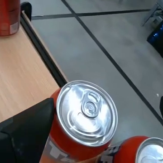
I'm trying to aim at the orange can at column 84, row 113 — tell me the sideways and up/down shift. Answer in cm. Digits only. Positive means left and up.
(+1.7, -0.6)
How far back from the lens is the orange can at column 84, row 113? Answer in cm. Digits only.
11.0
